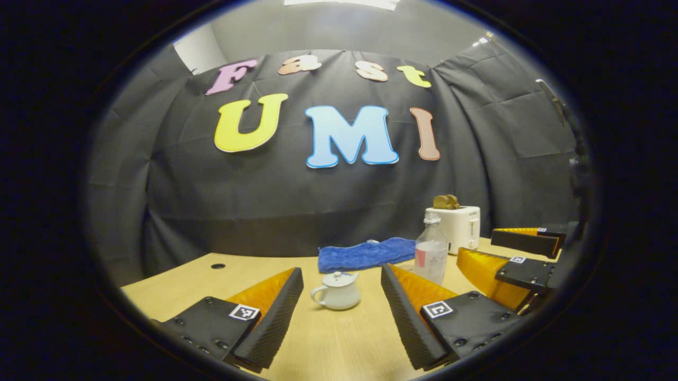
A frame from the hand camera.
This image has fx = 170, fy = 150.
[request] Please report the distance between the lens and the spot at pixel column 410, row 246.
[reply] 53.8 centimetres.
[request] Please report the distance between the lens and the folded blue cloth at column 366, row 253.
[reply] 54.6 centimetres.
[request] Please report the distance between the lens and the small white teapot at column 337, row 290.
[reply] 27.5 centimetres.
